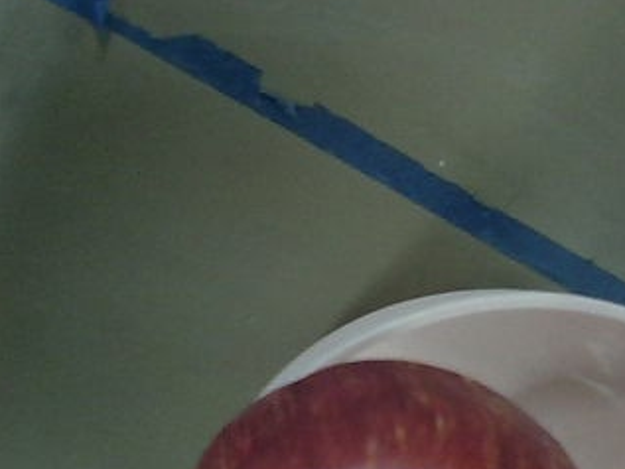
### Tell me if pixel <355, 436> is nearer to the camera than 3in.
No

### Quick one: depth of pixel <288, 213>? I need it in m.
0.25m

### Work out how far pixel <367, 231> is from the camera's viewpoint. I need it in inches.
10in

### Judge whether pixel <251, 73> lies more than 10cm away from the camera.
Yes

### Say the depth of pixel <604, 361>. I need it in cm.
24cm

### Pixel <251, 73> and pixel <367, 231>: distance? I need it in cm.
5cm

